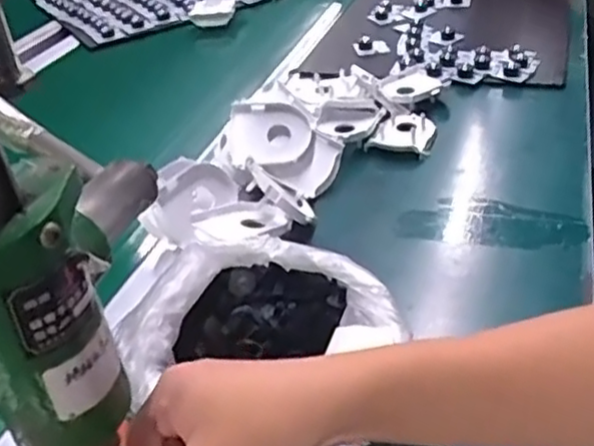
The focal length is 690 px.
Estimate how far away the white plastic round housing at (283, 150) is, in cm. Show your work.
Endpoints: (229, 119), (338, 169)
Physical span ≈ 12.4 cm
Span in pixels = √((338 − 229)² + (169 − 119)²) = 120 px
Depth = focal length × physical span / span in pixels = 690 × 12.4 / 120 = 71.3 cm
